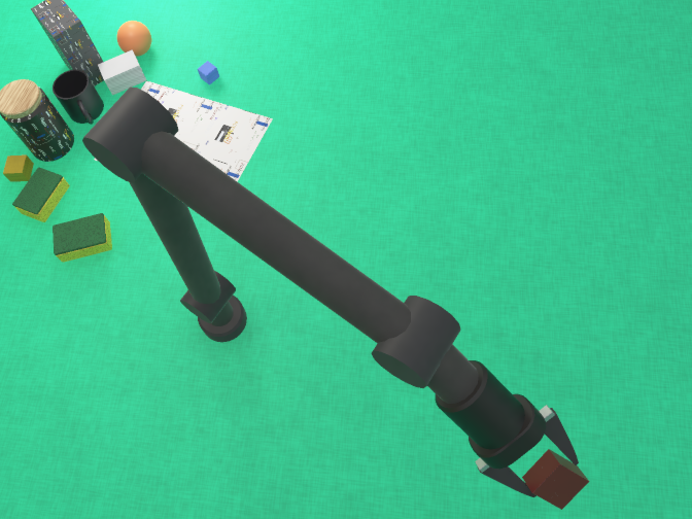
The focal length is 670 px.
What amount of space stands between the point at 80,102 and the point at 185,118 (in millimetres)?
203

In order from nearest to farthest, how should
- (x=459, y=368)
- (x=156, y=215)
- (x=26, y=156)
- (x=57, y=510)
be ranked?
1. (x=459, y=368)
2. (x=156, y=215)
3. (x=57, y=510)
4. (x=26, y=156)

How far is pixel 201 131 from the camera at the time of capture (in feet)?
4.29

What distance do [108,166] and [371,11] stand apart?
0.95 meters

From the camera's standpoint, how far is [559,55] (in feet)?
4.36

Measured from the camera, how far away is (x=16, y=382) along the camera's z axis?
3.621ft

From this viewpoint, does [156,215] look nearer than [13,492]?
Yes

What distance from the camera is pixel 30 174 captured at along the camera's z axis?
4.228 feet

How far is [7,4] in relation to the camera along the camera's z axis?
150.9 centimetres

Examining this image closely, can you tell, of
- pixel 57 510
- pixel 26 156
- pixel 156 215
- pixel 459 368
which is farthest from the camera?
pixel 26 156

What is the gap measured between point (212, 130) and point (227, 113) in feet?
0.15

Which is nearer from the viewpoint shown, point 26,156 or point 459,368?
point 459,368

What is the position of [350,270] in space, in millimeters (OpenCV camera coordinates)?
(4, 10, 617)

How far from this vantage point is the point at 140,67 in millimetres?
1357

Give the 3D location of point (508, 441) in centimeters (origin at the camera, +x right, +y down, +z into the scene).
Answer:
(15.9, 17.9, 66.7)

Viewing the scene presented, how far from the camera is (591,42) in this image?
1.34 m

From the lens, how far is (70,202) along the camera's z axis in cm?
125.7

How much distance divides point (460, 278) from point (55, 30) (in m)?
0.89

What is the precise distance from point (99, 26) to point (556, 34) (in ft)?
3.19

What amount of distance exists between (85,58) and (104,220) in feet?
1.20

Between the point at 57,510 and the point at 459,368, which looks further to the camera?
the point at 57,510

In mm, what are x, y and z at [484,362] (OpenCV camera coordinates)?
(218, 163, 1070)

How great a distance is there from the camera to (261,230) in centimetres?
60.1
